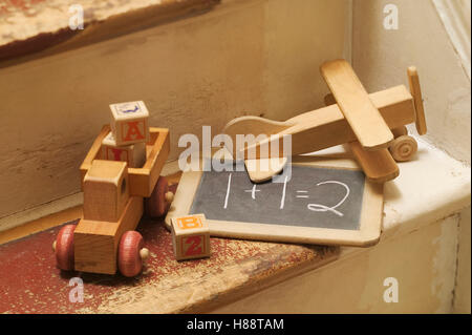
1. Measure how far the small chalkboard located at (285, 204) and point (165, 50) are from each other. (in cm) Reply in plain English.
About 18.9 centimeters, straight-line.
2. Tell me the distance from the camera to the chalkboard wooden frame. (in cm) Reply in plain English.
Depth: 92.9 centimeters.
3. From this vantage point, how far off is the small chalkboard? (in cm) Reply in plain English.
Somewhere near 96.5 centimeters.
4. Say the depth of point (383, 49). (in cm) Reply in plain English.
About 106.1 centimeters.
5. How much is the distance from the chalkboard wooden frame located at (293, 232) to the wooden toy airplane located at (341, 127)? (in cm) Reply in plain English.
My estimate is 12.9 centimeters.
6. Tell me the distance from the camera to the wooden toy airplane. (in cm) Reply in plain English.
Estimated at 99.6 centimeters.
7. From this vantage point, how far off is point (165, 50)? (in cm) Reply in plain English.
Estimated at 99.3 centimeters.
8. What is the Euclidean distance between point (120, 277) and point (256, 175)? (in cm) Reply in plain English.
I'd say 17.8 centimeters.
